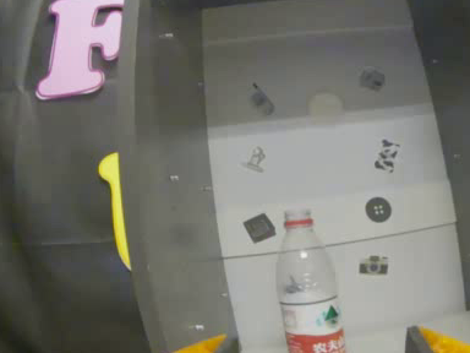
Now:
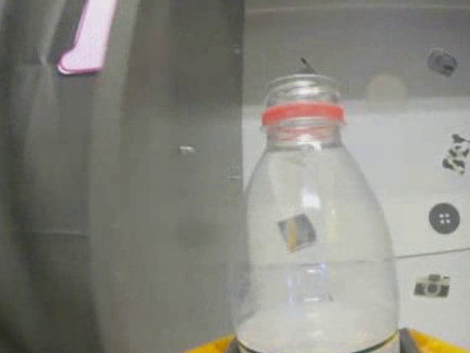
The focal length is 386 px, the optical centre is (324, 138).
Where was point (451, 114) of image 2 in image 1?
[380, 123]
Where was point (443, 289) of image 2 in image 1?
[383, 268]
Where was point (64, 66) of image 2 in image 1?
[41, 92]
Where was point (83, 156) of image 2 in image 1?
[70, 173]
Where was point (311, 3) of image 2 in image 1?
[258, 32]
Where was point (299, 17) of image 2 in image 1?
[248, 46]
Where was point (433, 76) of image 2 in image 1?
[365, 91]
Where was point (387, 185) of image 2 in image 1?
[329, 186]
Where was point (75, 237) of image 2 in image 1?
[70, 245]
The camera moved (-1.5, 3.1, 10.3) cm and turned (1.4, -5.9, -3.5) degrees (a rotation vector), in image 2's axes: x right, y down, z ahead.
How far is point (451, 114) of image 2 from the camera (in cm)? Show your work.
Same point in image 1: (380, 123)
Lens distortion: too large to triangulate
Depth by eye ≈ 46.7 cm
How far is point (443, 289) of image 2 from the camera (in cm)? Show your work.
Same point in image 1: (383, 268)
Lens distortion: too large to triangulate
Depth by eye ≈ 40.3 cm
